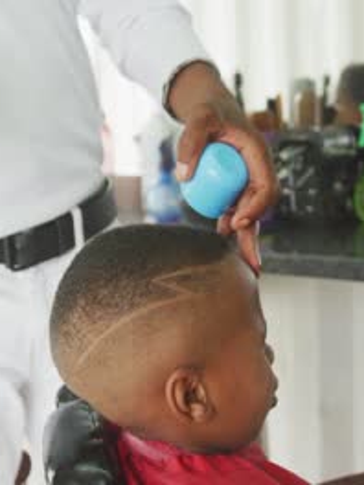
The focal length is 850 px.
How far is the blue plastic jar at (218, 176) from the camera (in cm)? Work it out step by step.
Edges: (237, 150), (195, 212)
Real size ≈ 7.7 cm
Apparent size = √((237 - 195)² + (212 - 150)²) = 75 px
Distance from the camera = focal length · real size / apparent size = 850 · 7.7 / 75 = 87.3 cm
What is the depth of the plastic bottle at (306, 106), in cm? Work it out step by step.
Edges: (304, 77), (305, 129)
Real size ≈ 12.3 cm
Apparent size = √((305 - 304)² + (129 - 77)²) = 52 px
Distance from the camera = focal length · real size / apparent size = 850 · 12.3 / 52 = 201.1 cm
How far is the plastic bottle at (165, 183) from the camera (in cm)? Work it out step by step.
Edges: (162, 139), (166, 223)
Real size ≈ 20.9 cm
Apparent size = √((166 - 162)² + (223 - 139)²) = 84 px
Distance from the camera = focal length · real size / apparent size = 850 · 20.9 / 84 = 211.5 cm
